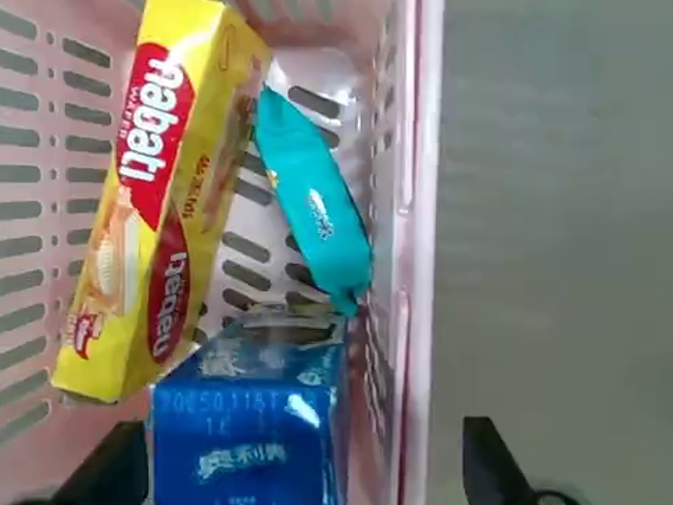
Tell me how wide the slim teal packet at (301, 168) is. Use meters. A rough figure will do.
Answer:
About 0.04 meters, judging by the image.
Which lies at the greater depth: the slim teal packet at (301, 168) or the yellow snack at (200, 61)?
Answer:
Farther: the slim teal packet
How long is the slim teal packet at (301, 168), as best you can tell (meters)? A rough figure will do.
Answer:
Roughly 0.12 meters at its longest.
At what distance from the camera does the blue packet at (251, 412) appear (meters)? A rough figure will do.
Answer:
It's about 0.17 meters away.
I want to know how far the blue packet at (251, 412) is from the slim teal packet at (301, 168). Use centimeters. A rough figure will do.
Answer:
My estimate is 15 centimeters.
